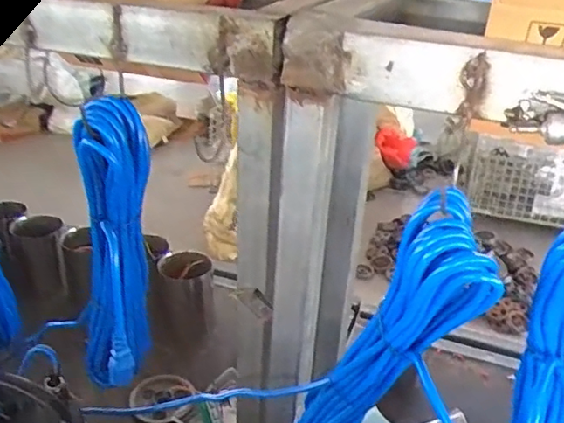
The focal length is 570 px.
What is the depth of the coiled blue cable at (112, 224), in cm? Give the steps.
Opposite edges: (110, 94), (129, 384)
Real size ≈ 32.0 cm
Size in pixels = sqrt((129 - 110)^2 + (384 - 94)^2) = 291 px
Depth = focal length * real size / size in pixels = 570 * 32.0 / 291 = 62.7 cm
